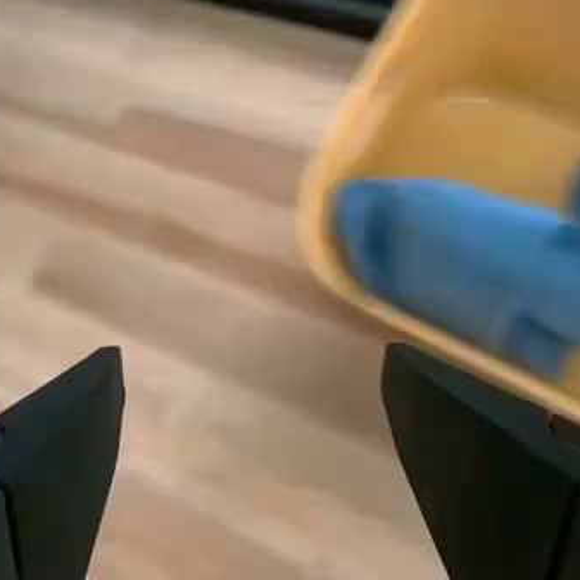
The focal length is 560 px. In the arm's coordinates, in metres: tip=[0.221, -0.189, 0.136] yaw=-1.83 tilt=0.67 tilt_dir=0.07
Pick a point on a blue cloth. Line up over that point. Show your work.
Blue cloth: at (527, 270)
Going straight down, the gripper lands at: (318, 399)
Error right in the picture ≈ 0.080 m
Error up in the picture ≈ 0.042 m
Picture right, in the arm's axes = (cos(yaw), sin(yaw)) = (cos(-1.83), sin(-1.83)) = (-0.256, -0.967)
Picture up, in the arm's axes = (-sin(yaw), cos(yaw)) = (0.967, -0.256)
Move = error right × picture right + error up × picture up = 0.080 × (-0.256, -0.967) + 0.042 × (0.967, -0.256) = (0.020, -0.088) m
Target = tip + move = (0.221, -0.189) + (0.020, -0.088) = (0.241, -0.277) m
Distance to move = √(0.020² + (-0.088)²) = 0.090 m
Lined up already (within 0.02 m)? 0.090 ≥ 0.02, so no
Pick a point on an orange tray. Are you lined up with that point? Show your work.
Orange tray: at (546, 183)
Going straight down, the gripper lands at: (318, 399)
Error right in the picture ≈ 0.106 m
Error up in the picture ≈ 0.093 m
Picture right, in the arm's axes = (cos(yaw), sin(yaw)) = (cos(-1.83), sin(-1.83)) = (-0.256, -0.967)
Picture up, in the arm's axes = (-sin(yaw), cos(yaw)) = (0.967, -0.256)
Move = error right × picture right + error up × picture up = 0.106 × (-0.256, -0.967) + 0.093 × (0.967, -0.256) = (0.063, -0.126) m
Target = tip + move = (0.221, -0.189) + (0.063, -0.126) = (0.284, -0.315) m
Distance to move = √(0.063² + (-0.126)²) = 0.141 m
Lined up (within 0.02 m)? 0.141 ≥ 0.02, so no
